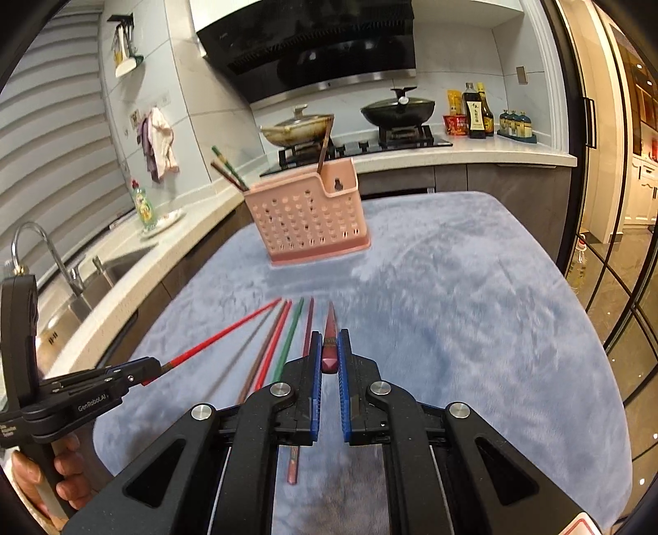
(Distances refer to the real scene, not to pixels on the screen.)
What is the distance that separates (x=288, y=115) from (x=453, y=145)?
90.0 centimetres

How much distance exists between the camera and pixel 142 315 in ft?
1.439

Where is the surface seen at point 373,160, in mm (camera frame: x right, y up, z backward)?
(139, 377, -760)

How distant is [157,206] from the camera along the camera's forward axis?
974mm

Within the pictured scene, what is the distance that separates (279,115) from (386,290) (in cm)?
131.4

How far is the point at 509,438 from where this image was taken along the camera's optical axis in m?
0.137

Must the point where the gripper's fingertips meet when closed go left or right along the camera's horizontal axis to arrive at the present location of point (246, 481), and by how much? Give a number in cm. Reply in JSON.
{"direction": "left", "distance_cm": 1.9}

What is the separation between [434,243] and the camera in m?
0.388

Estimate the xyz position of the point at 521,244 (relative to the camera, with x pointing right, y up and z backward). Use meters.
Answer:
(0.311, 0.053, -0.328)

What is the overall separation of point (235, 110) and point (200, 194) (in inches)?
20.46

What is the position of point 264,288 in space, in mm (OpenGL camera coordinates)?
(-109, -19, -410)

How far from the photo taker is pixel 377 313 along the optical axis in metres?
0.300

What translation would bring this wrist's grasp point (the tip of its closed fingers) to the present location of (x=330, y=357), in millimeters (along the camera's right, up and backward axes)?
(-1, 0, 16)

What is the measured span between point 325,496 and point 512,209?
102.4 cm

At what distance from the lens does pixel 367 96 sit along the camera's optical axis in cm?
108.0

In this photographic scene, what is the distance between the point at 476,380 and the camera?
193mm

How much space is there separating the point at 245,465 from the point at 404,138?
1132 millimetres

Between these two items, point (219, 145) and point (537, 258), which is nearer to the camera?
point (537, 258)

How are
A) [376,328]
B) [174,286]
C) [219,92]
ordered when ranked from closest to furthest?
1. [376,328]
2. [174,286]
3. [219,92]

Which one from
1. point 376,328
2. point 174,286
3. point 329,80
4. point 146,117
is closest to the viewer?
point 376,328

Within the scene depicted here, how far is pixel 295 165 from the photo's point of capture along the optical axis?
949mm

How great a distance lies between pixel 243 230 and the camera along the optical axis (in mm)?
676

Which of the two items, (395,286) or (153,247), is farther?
(153,247)

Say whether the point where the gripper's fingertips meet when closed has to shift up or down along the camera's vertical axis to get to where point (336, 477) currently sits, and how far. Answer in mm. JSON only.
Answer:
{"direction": "down", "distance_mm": 125}

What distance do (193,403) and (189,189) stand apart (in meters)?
0.945

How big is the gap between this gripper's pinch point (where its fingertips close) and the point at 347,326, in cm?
17.0
